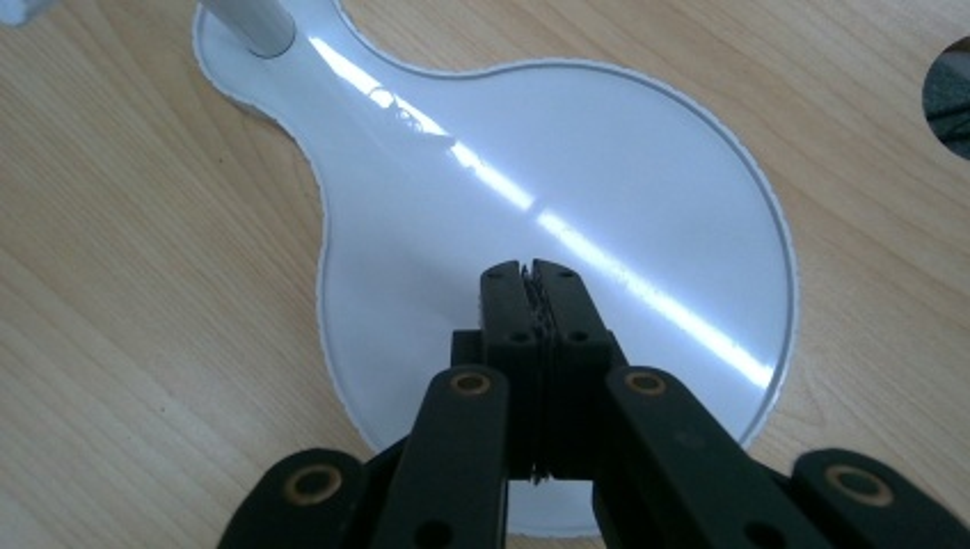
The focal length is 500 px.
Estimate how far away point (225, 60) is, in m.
0.186
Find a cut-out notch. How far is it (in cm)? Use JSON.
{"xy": [945, 92], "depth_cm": 18.2}
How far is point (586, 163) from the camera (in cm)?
18.0
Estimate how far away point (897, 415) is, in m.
0.179
